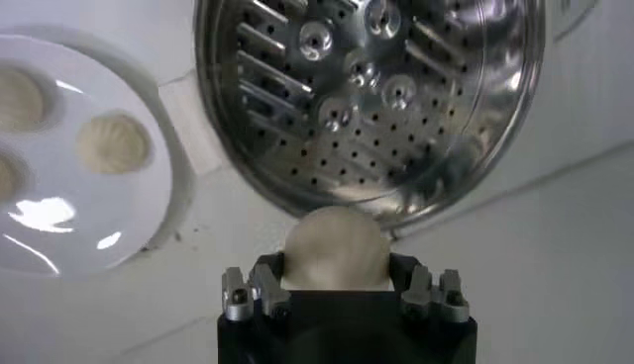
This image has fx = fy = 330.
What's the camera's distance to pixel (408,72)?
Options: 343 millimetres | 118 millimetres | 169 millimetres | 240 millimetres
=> 343 millimetres
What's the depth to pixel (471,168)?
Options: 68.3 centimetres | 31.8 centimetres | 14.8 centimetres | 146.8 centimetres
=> 31.8 centimetres
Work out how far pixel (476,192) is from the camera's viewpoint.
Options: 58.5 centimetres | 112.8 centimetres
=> 58.5 centimetres
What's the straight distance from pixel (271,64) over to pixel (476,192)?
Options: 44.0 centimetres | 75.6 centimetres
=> 44.0 centimetres
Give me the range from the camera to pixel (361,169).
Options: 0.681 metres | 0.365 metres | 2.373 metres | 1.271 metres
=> 0.365 metres
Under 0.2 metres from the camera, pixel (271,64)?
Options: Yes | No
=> No
